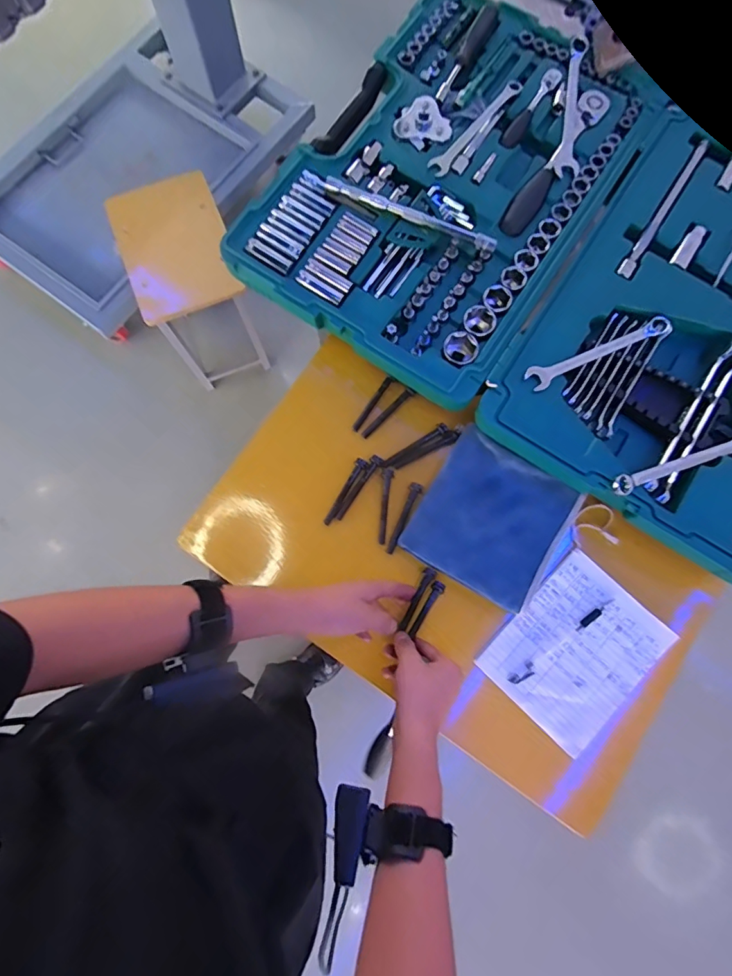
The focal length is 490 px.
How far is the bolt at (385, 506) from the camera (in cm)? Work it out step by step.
Edges: (387, 466), (383, 545)
Actual size across the view ≈ 10.0 cm
Size in the image = √((387 − 383)² + (545 − 466)²) = 79 px
Distance from the camera = focal length × actual size ÷ size in the image = 490 × 10.0 ÷ 79 = 62.0 cm
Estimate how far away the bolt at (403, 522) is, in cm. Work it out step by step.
Edges: (418, 483), (391, 554)
Actual size across the view ≈ 9.4 cm
Size in the image = √((418 − 391)² + (554 − 483)²) = 76 px
Distance from the camera = focal length × actual size ÷ size in the image = 490 × 9.4 ÷ 76 = 60.6 cm
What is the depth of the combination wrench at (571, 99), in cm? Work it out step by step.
Edges: (573, 39), (561, 177)
Actual size across the view ≈ 18.6 cm
Size in the image = √((573 − 561)² + (177 − 39)²) = 139 px
Distance from the camera = focal length × actual size ÷ size in the image = 490 × 18.6 ÷ 139 = 65.6 cm
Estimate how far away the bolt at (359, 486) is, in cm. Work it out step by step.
Edges: (381, 458), (337, 517)
Actual size across the view ≈ 9.3 cm
Size in the image = √((381 − 337)² + (517 − 458)²) = 74 px
Distance from the camera = focal length × actual size ÷ size in the image = 490 × 9.3 ÷ 74 = 61.6 cm
